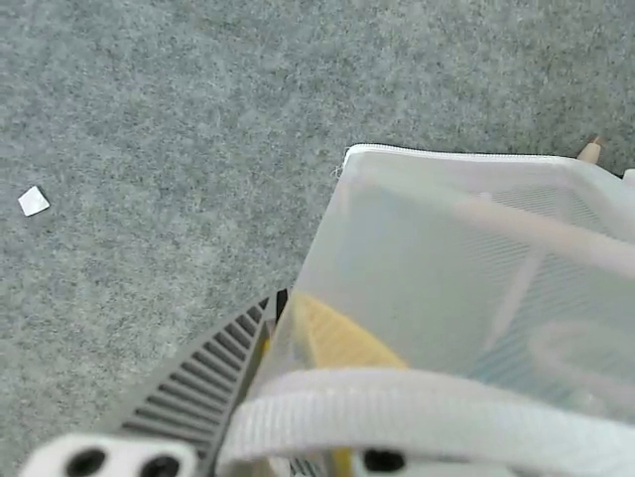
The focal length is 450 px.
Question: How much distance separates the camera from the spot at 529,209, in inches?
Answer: 7.6 in, roughly.

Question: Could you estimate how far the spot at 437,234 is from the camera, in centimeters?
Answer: Roughly 19.2 cm from the viewpoint.

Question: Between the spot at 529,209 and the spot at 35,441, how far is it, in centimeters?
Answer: About 29.9 cm.

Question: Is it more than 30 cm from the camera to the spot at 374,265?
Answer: nope

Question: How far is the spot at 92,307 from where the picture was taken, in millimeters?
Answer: Its depth is about 258 mm.

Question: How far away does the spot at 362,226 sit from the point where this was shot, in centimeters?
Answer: I'd estimate 19.2 cm.

